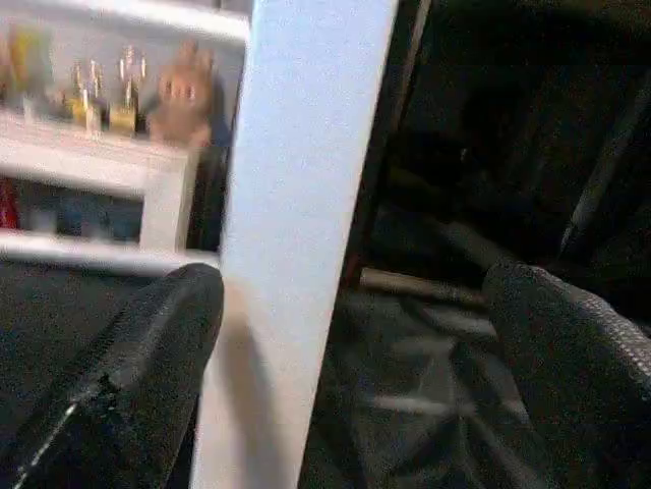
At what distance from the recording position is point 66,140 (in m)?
0.676

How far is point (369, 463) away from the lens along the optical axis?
336 mm

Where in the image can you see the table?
[296,194]

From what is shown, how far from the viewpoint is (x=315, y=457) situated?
0.333m
